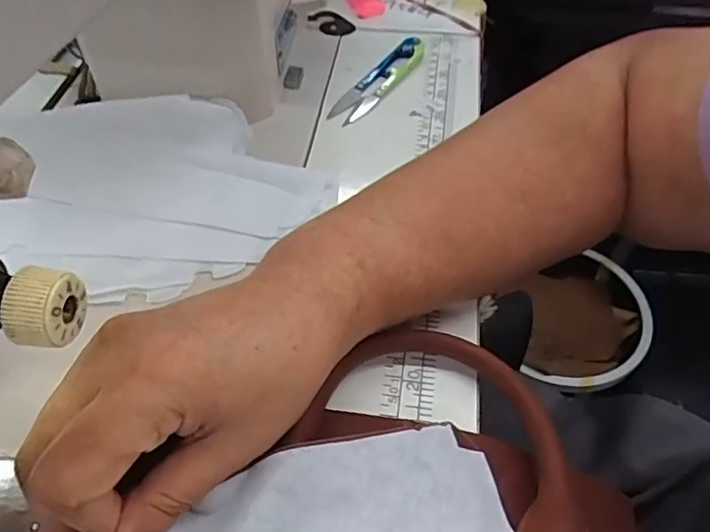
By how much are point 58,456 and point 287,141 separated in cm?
26.0

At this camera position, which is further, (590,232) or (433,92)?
(433,92)

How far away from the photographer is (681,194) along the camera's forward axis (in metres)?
0.28

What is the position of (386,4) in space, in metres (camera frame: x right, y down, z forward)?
(0.026, -0.214, 0.486)

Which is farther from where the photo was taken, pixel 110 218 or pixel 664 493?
pixel 664 493

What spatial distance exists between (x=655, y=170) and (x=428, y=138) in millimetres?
147

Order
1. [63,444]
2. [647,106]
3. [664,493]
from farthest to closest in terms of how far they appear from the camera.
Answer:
[664,493] > [647,106] > [63,444]

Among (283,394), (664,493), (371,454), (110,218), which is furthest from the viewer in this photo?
(664,493)

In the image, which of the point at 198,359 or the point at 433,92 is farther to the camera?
the point at 433,92

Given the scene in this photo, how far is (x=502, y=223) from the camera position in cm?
27.4

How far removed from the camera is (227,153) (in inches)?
14.01

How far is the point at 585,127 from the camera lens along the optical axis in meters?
0.28

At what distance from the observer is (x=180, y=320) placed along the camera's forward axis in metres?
0.21

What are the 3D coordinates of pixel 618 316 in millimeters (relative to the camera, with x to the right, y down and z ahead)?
(410, 79, 913)

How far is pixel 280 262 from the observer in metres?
0.25

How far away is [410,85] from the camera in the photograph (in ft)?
1.36

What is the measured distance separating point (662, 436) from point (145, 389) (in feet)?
1.22

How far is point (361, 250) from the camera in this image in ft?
0.81

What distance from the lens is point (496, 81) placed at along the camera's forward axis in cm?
89.5

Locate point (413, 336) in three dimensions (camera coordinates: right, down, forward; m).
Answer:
(0.027, 0.033, 0.272)

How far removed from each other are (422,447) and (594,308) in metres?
0.76

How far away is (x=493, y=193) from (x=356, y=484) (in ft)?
0.47

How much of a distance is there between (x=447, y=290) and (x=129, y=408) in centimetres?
14.6
